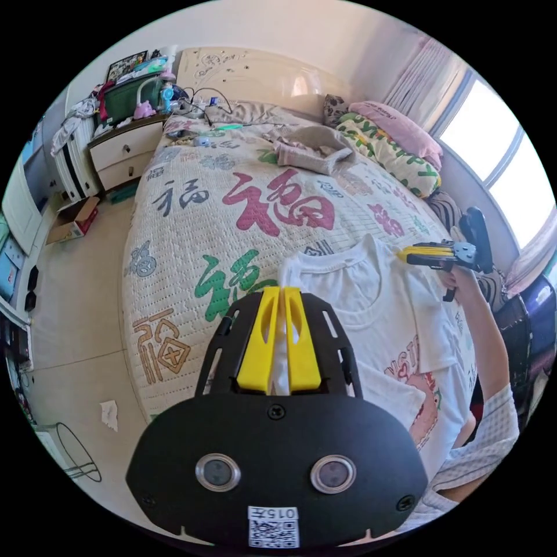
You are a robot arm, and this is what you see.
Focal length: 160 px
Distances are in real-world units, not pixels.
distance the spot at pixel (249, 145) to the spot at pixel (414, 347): 67 cm.
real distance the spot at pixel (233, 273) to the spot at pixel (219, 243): 6 cm.
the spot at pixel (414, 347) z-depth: 22 cm.
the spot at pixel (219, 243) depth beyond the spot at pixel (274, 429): 19 cm.
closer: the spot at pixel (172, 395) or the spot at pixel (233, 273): The spot at pixel (172, 395).
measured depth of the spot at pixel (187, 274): 20 cm.
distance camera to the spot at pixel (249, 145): 40 cm.
